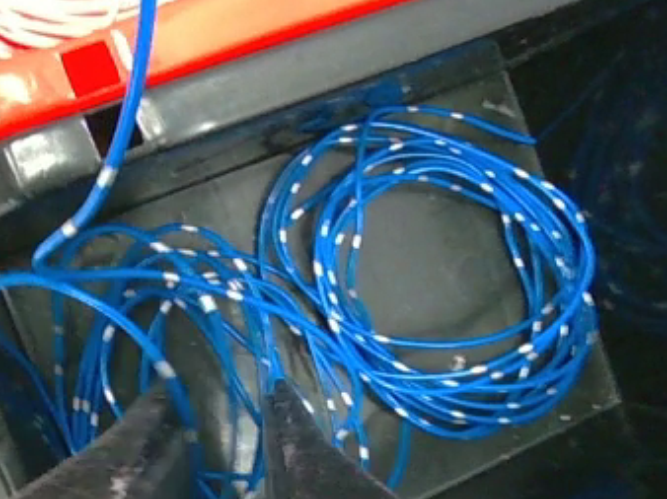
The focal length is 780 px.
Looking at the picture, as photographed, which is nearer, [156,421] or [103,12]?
[156,421]

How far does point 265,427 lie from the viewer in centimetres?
12.3

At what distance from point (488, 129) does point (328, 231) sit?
0.162ft

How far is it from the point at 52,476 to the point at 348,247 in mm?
114

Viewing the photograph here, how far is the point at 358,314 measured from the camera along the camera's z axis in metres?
0.193

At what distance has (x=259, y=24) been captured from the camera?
11.8cm

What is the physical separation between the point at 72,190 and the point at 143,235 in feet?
0.217

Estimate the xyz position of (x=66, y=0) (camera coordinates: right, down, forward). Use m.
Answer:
(-0.061, -0.057, 0.175)

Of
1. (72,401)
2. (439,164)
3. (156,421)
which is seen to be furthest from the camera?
(439,164)

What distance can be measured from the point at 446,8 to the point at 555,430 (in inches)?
5.13

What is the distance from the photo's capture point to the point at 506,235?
211mm

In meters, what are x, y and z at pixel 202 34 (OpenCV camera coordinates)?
(-0.020, -0.032, 0.115)

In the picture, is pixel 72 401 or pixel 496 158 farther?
pixel 496 158

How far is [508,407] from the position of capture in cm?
19.9

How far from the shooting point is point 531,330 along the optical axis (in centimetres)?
20.9

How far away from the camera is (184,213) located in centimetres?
18.7

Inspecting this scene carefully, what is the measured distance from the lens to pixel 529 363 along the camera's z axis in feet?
0.678
